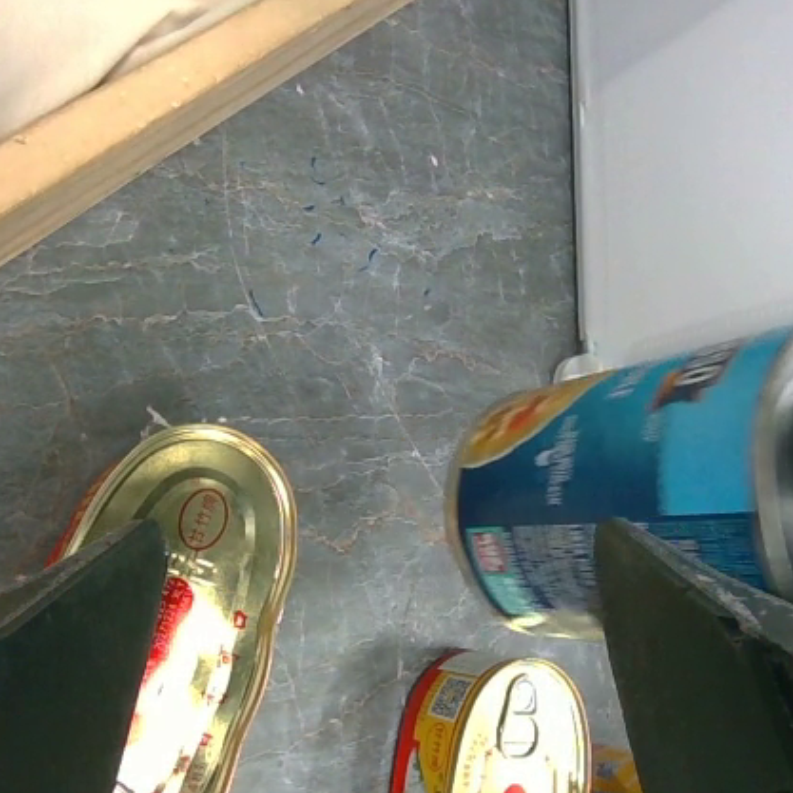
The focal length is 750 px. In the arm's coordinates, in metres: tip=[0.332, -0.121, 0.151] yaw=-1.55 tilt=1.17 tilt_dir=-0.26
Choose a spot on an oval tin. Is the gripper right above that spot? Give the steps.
Oval tin: pixel (491, 769)
Where the gripper would land: (202, 557)
Offset right in the picture ≈ 0.117 m
Offset up in the picture ≈ -0.077 m
Picture right, in the arm's axes = (cos(yaw), sin(yaw)) = (cos(-1.55), sin(-1.55)) = (0.021, -1.000)
Picture up, in the arm's axes = (-sin(yaw), cos(yaw)) = (1.000, 0.021)
Move = offset right × picture right + offset up × picture up = 0.117 × (0.021, -1.000) + (-0.077) × (1.000, 0.021) = (-0.075, -0.119) m
Target = tip + move = (0.332, -0.121) + (-0.075, -0.119) = (0.257, -0.240) m
Distance to move = √((-0.075)² + (-0.119)²) = 0.141 m
Lined up (within 0.02 m)? 0.141 ≥ 0.02, so no
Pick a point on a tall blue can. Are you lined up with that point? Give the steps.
Tall blue can: pixel (790, 455)
Where the gripper would land: (202, 557)
Offset right in the picture ≈ 0.073 m
Offset up in the picture ≈ 0.016 m
Picture right, in the arm's axes = (cos(yaw), sin(yaw)) = (cos(-1.55), sin(-1.55)) = (0.021, -1.000)
Picture up, in the arm's axes = (-sin(yaw), cos(yaw)) = (1.000, 0.021)
Move = offset right × picture right + offset up × picture up = 0.073 × (0.021, -1.000) + 0.016 × (1.000, 0.021) = (0.018, -0.073) m
Target = tip + move = (0.332, -0.121) + (0.018, -0.073) = (0.350, -0.194) m
Distance to move = √(0.018² + (-0.073)²) = 0.075 m
Lined up (within 0.02 m)? 0.075 ≥ 0.02, so no
